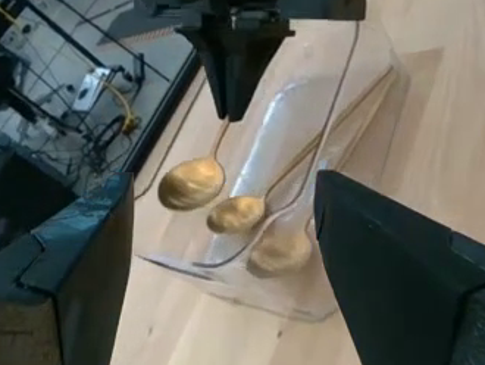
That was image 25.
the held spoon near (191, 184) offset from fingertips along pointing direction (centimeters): 20
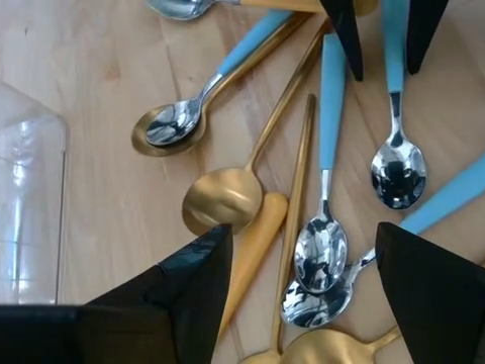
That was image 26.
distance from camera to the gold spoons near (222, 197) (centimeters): 20
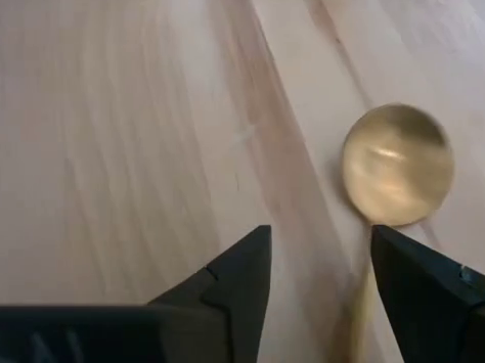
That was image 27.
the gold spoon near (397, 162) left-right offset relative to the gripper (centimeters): right: 4
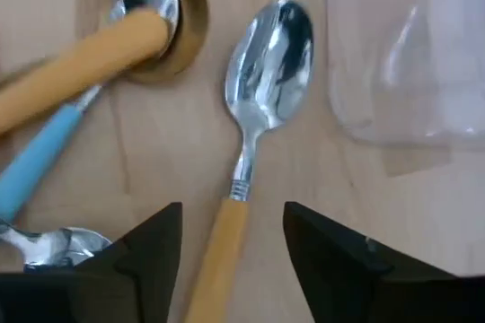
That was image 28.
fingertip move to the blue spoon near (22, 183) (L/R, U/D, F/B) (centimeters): left: 9, up: 0 and forward: 1
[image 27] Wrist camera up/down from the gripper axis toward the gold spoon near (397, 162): up
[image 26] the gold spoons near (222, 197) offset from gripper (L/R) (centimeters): left: 4
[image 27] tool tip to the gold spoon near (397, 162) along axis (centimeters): 4
